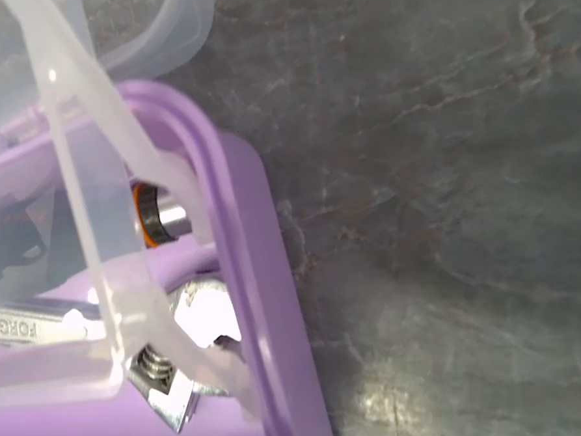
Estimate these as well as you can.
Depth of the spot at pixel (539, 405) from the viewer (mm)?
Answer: Looking through the camera, the spot at pixel (539, 405) is about 163 millimeters away.
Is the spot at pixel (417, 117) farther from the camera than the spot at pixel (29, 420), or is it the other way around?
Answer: Comparing the spot at pixel (417, 117) with the spot at pixel (29, 420), the object at greater depth is the spot at pixel (29, 420).
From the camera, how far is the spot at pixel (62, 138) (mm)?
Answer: The depth of the spot at pixel (62, 138) is 82 millimeters.
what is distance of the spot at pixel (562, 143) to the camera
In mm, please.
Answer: The z-distance from the camera to the spot at pixel (562, 143) is 154 millimeters.
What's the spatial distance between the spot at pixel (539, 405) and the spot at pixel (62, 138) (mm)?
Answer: As the crow flies, the spot at pixel (539, 405) to the spot at pixel (62, 138) is 163 millimeters.
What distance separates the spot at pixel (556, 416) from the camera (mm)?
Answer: From the viewpoint of this photo, the spot at pixel (556, 416) is 163 millimeters away.
